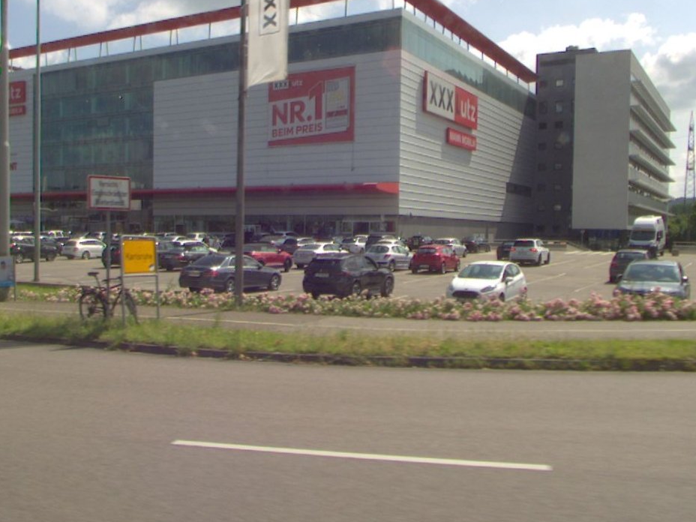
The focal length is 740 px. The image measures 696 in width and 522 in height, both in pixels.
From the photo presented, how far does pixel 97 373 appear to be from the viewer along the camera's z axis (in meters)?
9.16

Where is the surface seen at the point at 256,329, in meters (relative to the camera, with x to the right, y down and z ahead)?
(-1.59, 1.13, 12.57)

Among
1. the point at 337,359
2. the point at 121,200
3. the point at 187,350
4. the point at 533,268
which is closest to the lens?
the point at 337,359

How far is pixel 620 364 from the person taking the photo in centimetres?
979

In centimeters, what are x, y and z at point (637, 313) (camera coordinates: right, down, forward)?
(543, 94, 1441)

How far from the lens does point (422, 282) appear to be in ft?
111

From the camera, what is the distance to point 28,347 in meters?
11.8

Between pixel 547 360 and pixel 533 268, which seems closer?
pixel 547 360

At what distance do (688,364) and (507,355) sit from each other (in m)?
2.18

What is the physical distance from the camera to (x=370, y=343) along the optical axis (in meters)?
10.9

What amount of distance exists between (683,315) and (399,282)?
19.6 metres

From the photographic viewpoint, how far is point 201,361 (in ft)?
33.7

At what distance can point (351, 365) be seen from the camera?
10110 millimetres

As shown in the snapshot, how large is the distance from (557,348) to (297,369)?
3.50 meters

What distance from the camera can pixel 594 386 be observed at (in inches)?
328

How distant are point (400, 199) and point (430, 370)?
70747 mm

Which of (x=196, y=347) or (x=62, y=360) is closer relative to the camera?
(x=62, y=360)

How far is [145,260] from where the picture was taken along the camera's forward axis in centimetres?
1341

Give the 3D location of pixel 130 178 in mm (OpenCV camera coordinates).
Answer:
(-4189, -1520, 13872)

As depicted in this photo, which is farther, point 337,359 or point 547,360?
point 337,359

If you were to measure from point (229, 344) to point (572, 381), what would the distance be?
16.9ft

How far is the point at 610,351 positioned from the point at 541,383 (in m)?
1.83

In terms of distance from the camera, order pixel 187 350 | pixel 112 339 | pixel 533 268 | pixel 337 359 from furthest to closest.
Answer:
1. pixel 533 268
2. pixel 112 339
3. pixel 187 350
4. pixel 337 359
